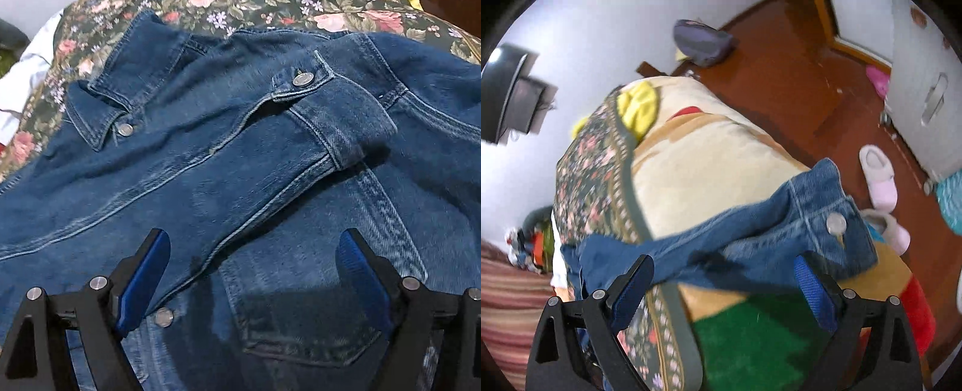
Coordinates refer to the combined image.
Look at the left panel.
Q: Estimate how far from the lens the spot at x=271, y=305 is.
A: 13.7 cm.
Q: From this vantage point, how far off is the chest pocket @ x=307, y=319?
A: 12.3 cm.
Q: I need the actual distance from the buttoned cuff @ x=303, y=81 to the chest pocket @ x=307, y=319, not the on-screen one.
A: 15.6 cm.
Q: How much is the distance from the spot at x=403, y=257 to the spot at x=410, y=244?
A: 0.9 cm.
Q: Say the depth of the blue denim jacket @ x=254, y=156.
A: 16.9 cm.
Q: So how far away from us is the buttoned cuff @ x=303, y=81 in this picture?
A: 16.2 cm.
